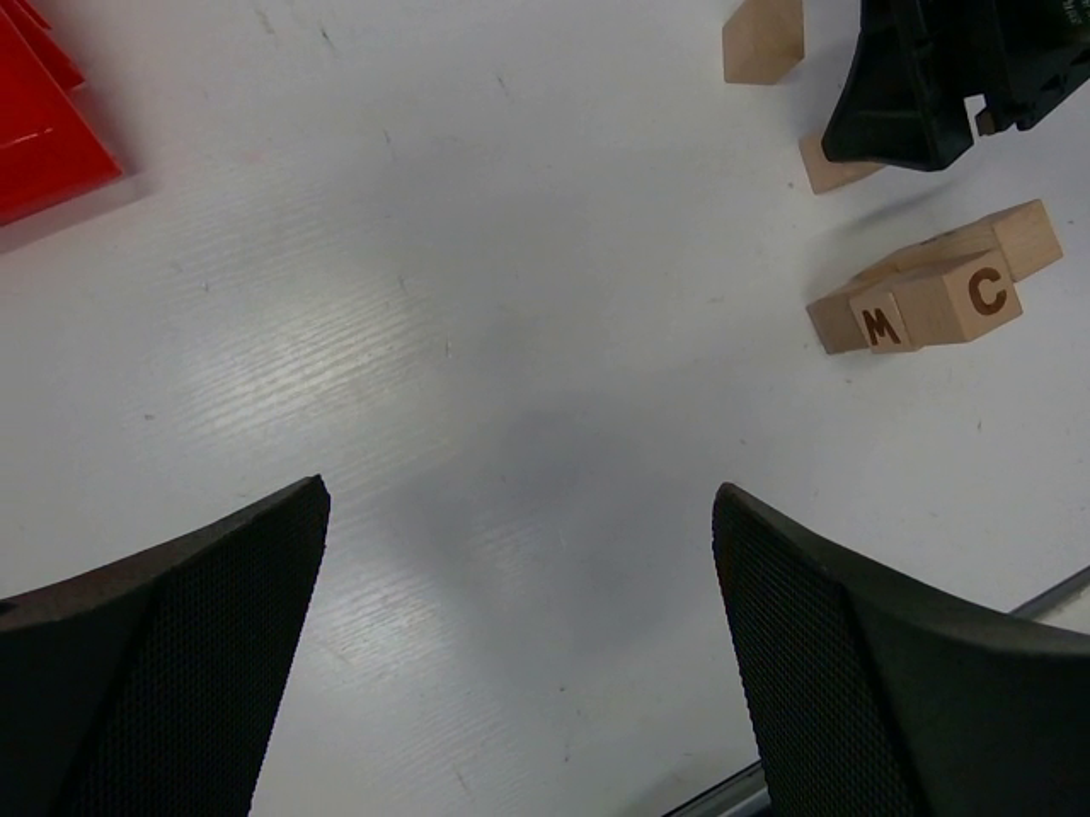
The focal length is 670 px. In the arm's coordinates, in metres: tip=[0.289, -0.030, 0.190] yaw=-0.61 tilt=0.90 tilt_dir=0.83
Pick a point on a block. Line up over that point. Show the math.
Block: at (762, 33)
Where the gripper would land: (472, 452)
Gap right in the picture ≈ 0.137 m
Gap up in the picture ≈ 0.208 m
Picture right, in the arm's axes = (cos(yaw), sin(yaw)) = (cos(-0.61), sin(-0.61)) = (0.820, -0.573)
Picture up, in the arm's axes = (-sin(yaw), cos(yaw)) = (0.573, 0.820)
Move = gap right * picture right + gap up * picture up = 0.137 * (0.820, -0.573) + 0.208 * (0.573, 0.820) = (0.232, 0.092) m
New position = tip + move = (0.289, -0.030) + (0.232, 0.092) = (0.521, 0.062) m
Length of the move = sqrt(0.232^2 + 0.092^2) = 0.250 m
Already lined up (within 0.02 m)? 0.250 >= 0.02, so no
